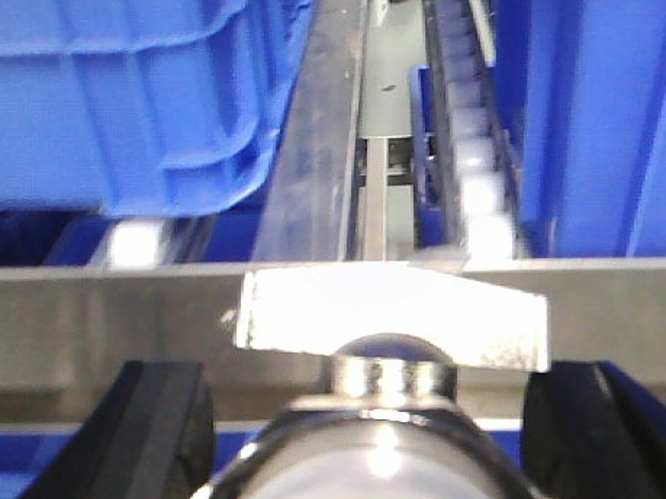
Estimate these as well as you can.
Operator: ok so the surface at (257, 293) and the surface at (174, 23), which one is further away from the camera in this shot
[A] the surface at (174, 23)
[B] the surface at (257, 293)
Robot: A
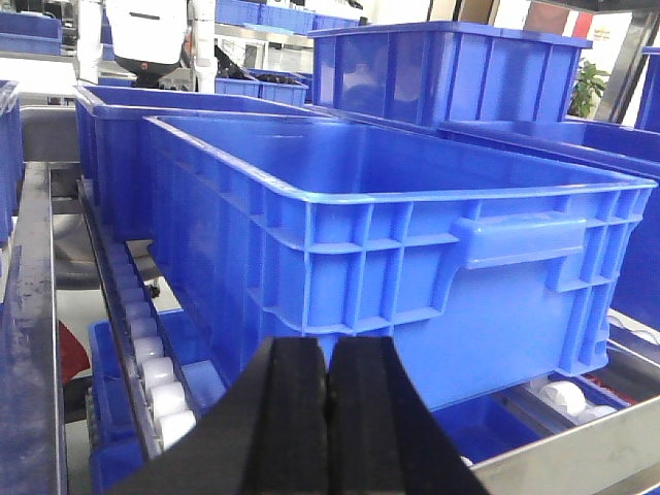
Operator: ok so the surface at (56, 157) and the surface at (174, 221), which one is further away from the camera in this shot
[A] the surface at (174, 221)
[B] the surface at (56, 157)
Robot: B
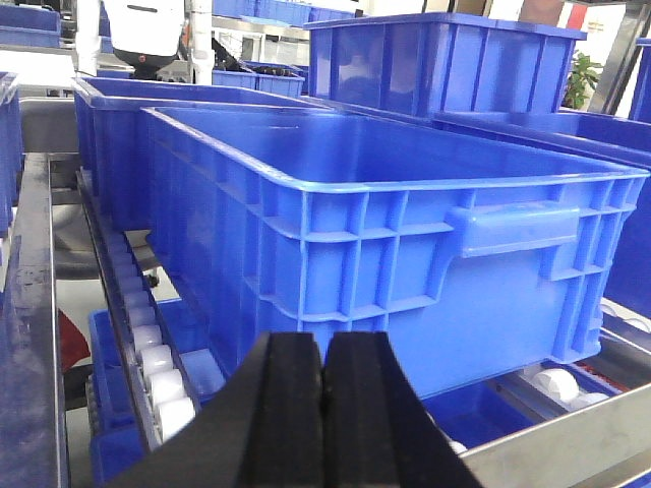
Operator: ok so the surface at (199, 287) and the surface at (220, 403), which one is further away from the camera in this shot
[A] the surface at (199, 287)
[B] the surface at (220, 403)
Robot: A
